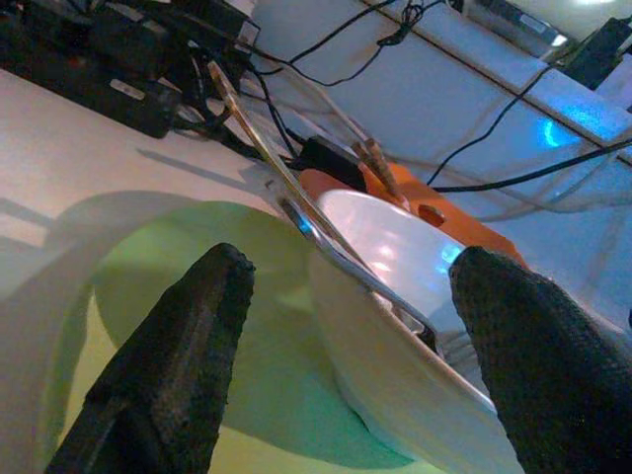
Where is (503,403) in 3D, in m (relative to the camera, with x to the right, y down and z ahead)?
(0.035, 0.031, 0.076)

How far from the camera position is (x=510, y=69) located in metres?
0.45

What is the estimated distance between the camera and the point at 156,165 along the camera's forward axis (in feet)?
0.94

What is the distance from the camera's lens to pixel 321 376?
173 millimetres

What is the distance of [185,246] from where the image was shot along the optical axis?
0.20m

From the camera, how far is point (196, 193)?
28.2 cm

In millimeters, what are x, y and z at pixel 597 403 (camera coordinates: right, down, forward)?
(40, 23, 57)

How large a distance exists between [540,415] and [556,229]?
490 mm

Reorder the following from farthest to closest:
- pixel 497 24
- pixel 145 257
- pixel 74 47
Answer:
pixel 497 24
pixel 74 47
pixel 145 257

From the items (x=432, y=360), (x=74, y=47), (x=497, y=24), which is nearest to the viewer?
(x=432, y=360)

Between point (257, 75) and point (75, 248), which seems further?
point (257, 75)

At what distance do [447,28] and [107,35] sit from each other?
35.5cm

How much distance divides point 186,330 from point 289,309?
0.431 feet

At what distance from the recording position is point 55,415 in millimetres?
110

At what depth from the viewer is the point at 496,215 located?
19.69 inches

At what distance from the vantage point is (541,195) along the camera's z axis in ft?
1.55

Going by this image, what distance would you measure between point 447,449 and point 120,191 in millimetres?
210

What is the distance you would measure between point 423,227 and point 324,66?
364mm

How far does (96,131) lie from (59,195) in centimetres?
9.8

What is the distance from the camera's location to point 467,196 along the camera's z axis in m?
0.50

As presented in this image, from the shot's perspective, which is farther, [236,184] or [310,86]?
[310,86]

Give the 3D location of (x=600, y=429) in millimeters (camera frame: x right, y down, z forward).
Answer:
(39, 26, 55)

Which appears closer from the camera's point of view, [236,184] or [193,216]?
[193,216]
